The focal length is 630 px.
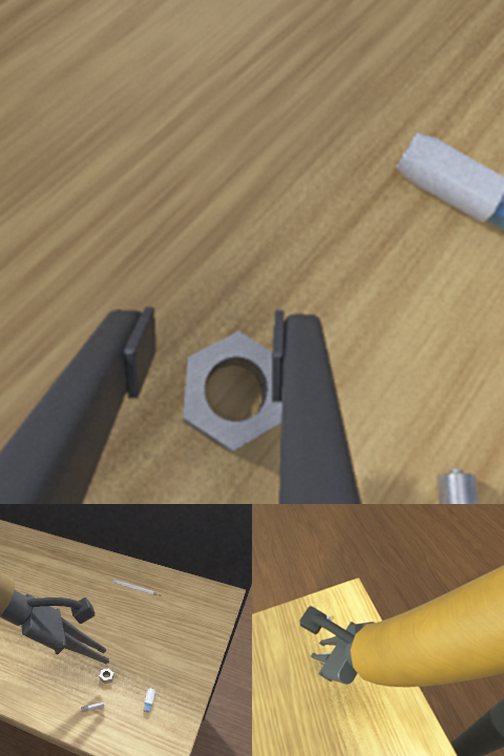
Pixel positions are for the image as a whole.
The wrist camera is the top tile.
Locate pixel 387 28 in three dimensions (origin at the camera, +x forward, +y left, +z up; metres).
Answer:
(0.229, -0.051, 0.084)

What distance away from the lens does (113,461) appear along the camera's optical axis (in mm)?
170

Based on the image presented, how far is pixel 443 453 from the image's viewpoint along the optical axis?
0.18 metres

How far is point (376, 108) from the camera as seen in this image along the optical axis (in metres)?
0.22

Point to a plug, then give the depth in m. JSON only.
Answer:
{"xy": [470, 186], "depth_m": 0.195}

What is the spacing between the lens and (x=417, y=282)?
0.20m

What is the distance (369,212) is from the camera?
0.20 metres

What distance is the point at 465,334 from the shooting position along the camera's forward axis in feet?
0.63

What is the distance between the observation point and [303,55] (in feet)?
0.72

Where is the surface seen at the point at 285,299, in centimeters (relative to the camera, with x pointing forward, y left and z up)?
(18.9, -1.1, -1.4)

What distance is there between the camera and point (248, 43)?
220mm

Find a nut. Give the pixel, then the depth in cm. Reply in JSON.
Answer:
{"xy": [239, 357], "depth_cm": 17.0}
